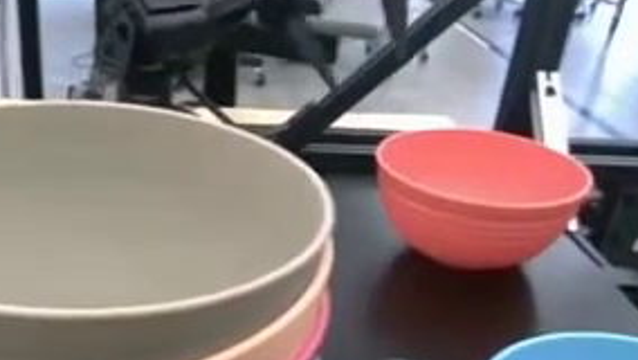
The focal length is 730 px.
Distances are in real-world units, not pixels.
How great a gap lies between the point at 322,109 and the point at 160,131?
476mm

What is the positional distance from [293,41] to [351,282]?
0.173 m

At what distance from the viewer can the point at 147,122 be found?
253 millimetres

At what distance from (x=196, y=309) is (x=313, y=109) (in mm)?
575

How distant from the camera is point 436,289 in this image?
1.763 ft

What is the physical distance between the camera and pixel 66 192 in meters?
0.251

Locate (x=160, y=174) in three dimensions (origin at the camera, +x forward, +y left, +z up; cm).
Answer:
(25.4, 5.6, 0.2)

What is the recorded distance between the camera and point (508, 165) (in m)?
0.608

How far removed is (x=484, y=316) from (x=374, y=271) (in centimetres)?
8.4

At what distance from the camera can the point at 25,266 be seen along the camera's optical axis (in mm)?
245

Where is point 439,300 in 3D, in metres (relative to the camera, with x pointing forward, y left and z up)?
(0.524, -0.082, -0.085)

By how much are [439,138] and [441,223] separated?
117mm

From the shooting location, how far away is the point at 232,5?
0.516 metres

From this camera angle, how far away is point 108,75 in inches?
26.04

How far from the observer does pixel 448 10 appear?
2.301 feet

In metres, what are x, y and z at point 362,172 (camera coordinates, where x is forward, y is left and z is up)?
(0.724, -0.039, 0.006)

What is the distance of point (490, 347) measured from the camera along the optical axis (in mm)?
479
